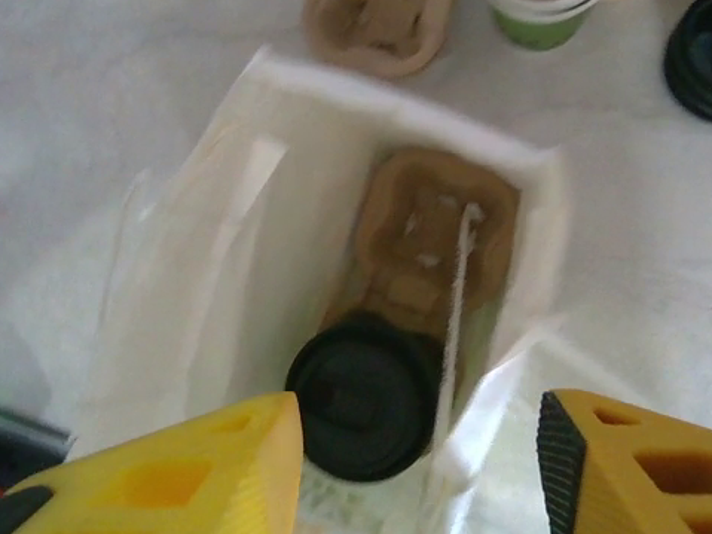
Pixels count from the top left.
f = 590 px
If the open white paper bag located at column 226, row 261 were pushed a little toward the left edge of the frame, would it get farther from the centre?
yes
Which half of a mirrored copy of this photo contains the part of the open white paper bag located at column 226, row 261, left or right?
right
